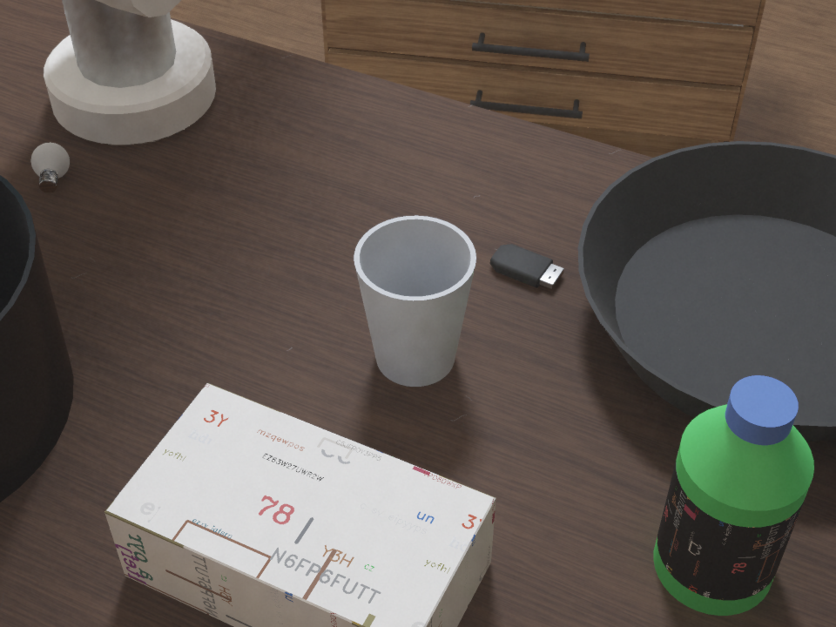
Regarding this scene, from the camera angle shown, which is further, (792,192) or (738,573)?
(792,192)

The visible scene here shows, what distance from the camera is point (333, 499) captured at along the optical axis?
611 mm

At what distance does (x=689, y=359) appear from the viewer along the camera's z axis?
2.453 ft

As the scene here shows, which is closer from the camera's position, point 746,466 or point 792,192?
point 746,466

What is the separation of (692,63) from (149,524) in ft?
4.216

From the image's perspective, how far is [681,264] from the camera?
0.804m

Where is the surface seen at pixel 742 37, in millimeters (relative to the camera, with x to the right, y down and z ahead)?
(431, -366, 1656)

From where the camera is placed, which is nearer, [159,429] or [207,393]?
[207,393]

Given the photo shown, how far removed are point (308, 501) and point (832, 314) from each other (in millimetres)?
363

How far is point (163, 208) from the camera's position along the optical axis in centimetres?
84.7

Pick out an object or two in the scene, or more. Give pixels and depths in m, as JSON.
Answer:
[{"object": "box", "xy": [297, 525], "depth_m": 0.600}, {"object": "cup", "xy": [414, 270], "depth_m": 0.738}]

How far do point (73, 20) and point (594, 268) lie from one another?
0.396 m

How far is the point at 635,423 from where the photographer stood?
71.9cm

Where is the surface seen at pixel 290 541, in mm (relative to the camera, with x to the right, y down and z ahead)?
(-61, 109, 594)

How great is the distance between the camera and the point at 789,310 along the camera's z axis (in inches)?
30.52

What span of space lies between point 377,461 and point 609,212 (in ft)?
0.843

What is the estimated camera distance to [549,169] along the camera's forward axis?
875 millimetres

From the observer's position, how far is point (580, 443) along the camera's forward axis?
2.326ft
